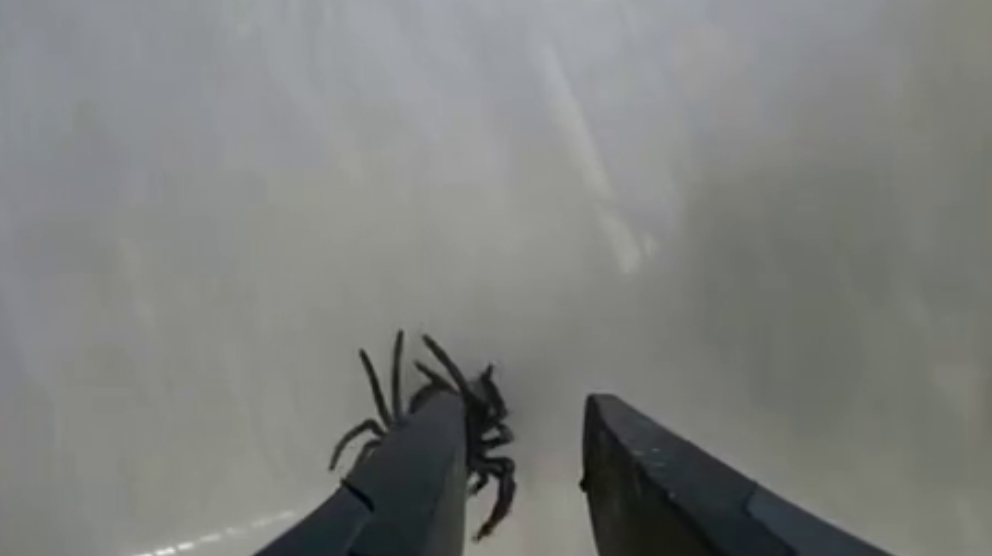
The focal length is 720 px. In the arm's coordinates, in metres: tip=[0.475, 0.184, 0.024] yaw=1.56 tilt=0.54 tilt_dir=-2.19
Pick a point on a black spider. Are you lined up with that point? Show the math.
Black spider: at (487, 419)
Where the gripper would land: (576, 415)
Error right in the image: about -0.016 m
Error up in the image: about -0.002 m
Image right, in the arm's axes = (cos(yaw), sin(yaw)) = (cos(1.56), sin(1.56)) = (0.011, 1.000)
Image up, in the arm's axes = (-sin(yaw), cos(yaw)) = (-1.000, 0.011)
Move = error right * image right + error up * image up = -0.016 * (0.011, 1.000) + (-0.002) * (-1.000, 0.011) = (0.002, -0.016) m
New position = tip + move = (0.475, 0.184) + (0.002, -0.016) = (0.477, 0.168) m
Distance to move = sqrt(0.002^2 + (-0.016)^2) = 0.016 m
Lined up (within 0.02 m)? 0.016 < 0.02, so yes
